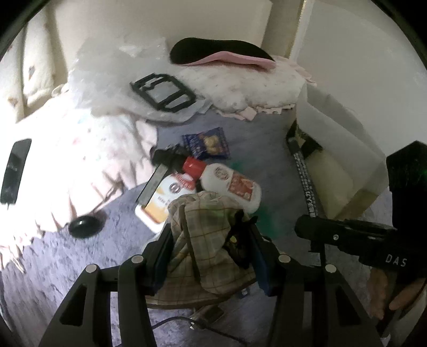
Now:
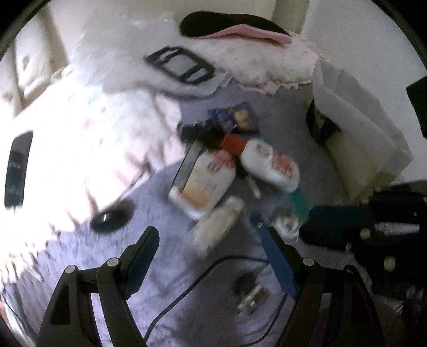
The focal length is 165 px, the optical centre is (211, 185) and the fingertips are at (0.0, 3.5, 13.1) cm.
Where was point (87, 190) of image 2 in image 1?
[69, 198]
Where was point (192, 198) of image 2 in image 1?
[152, 214]
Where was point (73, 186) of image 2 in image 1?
[58, 194]
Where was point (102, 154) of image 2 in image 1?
[83, 170]
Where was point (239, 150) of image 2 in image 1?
[199, 172]
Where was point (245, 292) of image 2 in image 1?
[196, 307]
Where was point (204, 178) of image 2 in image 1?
[165, 197]
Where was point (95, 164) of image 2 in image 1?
[77, 177]
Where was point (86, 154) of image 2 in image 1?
[70, 168]
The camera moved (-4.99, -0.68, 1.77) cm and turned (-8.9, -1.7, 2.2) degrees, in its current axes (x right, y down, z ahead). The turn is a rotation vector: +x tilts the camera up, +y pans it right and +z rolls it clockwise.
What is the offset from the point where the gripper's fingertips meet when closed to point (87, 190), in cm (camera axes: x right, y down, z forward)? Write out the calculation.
Match in image 1: (69, 198)
Lens distortion: too large to triangulate
Estimated depth ≈ 18.2 cm
Right of the camera ≈ -17.3 cm
Down from the camera ≈ 0.7 cm
Offset = (right, down, depth) - fingertips = (-17.3, 0.7, 18.2) - (0.0, 3.5, 13.1) = (-17.3, -2.8, 5.1) cm
Between the fingers? no
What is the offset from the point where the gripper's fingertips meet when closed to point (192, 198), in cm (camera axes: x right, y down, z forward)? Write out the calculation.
Match in image 1: (152, 214)
Lens distortion: too large to triangulate
Estimated depth ≈ 20.4 cm
Right of the camera = (x - centre x) · depth / focal length = (192 - 211) · 20.4 / 165 = -2.3 cm
Down from the camera = (y - centre y) · depth / focal length = (198 - 185) · 20.4 / 165 = 1.6 cm
Offset = (right, down, depth) - fingertips = (-2.3, 1.6, 20.4) - (0.0, 3.5, 13.1) = (-2.3, -1.9, 7.3) cm
Between the fingers? no
